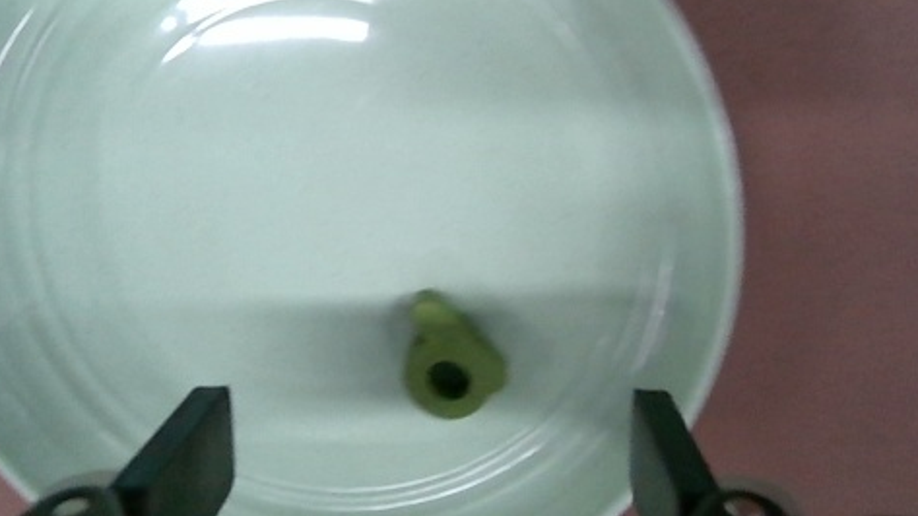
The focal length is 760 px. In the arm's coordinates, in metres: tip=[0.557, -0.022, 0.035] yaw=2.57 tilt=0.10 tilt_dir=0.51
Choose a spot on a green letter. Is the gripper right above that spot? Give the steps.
Green letter: at (447, 361)
Where the gripper would land: (443, 370)
Offset right in the picture ≈ 0.001 m
Offset up in the picture ≈ 0.001 m
Picture right, in the arm's axes = (cos(yaw), sin(yaw)) = (cos(2.57), sin(2.57)) = (-0.841, 0.541)
Picture up, in the arm's axes = (-sin(yaw), cos(yaw)) = (-0.541, -0.841)
Move = offset right · picture right + offset up · picture up = 0.001 · (-0.841, 0.541) + 0.001 · (-0.541, -0.841) = (-0.001, 0.000) m
New position = tip + move = (0.557, -0.022) + (-0.001, 0.000) = (0.556, -0.022) m
Distance to move = √((-0.001)² + 0.000²) = 0.001 m
Lined up (within 0.02 m)? 0.001 < 0.02, so yes
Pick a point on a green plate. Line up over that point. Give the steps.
Green plate: at (84, 68)
Where the gripper would land: (443, 370)
Offset right in the picture ≈ -0.089 m
Offset up in the picture ≈ 0.079 m
Picture right, in the arm's axes = (cos(yaw), sin(yaw)) = (cos(2.57), sin(2.57)) = (-0.841, 0.541)
Picture up, in the arm's axes = (-sin(yaw), cos(yaw)) = (-0.541, -0.841)
Move = offset right · picture right + offset up · picture up = -0.089 · (-0.841, 0.541) + 0.079 · (-0.541, -0.841) = (0.032, -0.115) m
New position = tip + move = (0.557, -0.022) + (0.032, -0.115) = (0.589, -0.137) m
Distance to move = √(0.032² + (-0.115)²) = 0.119 m
Already lined up (within 0.02 m)? 0.119 ≥ 0.02, so no
